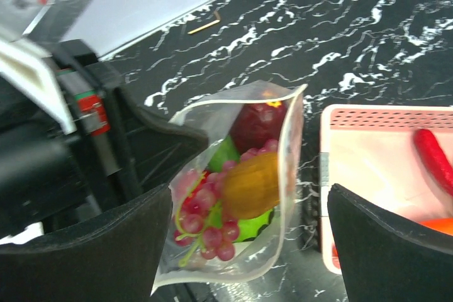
Q1. How far sideways must you move the gripper to be aligned with the glossy dark red apple at pixel 257,123 (millimetres)?
A1. right 9 mm

Q2. how far in front of the tool tip is the pink perforated plastic basket at pixel 388,113, along the approach
Measure in millimetres.
A2. 192 mm

Q3. How close are the fingertips to the slim red chili at pixel 441,166, distance-wise (millimetres)?
A3. 353 mm

Q4. Need the left-right offset of the pink perforated plastic basket at pixel 388,113 wrt the fingertips. Measure in millimetres.
A4. right 187 mm

Q5. Robot self-check: advance 280 mm in gripper direction; still short of the glossy dark red apple at pixel 257,123?
A5. nope

